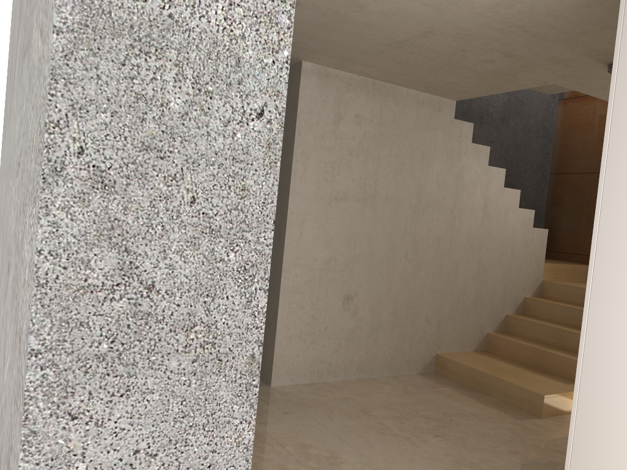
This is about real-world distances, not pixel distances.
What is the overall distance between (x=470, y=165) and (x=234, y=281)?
4864 millimetres

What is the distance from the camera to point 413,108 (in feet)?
15.3

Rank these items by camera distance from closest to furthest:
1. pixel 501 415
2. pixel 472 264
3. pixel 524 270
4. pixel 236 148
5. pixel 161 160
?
pixel 161 160 → pixel 236 148 → pixel 501 415 → pixel 472 264 → pixel 524 270

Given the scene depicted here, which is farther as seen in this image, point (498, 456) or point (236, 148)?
point (498, 456)

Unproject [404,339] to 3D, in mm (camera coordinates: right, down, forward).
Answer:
(809, 929, 4829)

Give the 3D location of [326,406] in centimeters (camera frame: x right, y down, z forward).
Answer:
(9, 122, 387)

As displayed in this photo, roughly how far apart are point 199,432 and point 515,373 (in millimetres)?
4630

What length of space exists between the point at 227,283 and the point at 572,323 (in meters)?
5.35

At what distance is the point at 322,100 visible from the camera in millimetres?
4204

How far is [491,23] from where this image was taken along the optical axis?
299cm

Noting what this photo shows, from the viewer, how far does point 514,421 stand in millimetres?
3939

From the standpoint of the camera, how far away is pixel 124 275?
0.45 metres

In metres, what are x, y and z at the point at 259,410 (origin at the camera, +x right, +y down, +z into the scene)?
(-0.37, 1.19, 3.67)

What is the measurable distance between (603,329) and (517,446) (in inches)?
68.8

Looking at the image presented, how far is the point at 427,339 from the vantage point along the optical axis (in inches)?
196

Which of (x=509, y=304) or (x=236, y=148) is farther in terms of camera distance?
(x=509, y=304)

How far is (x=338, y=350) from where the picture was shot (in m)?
4.48

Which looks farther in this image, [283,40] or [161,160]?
[283,40]

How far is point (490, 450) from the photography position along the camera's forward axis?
339cm

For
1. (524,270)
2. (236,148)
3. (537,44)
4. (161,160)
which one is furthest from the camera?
(524,270)

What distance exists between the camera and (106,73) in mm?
429

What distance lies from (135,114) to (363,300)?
13.8ft

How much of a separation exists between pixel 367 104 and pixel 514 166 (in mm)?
2900
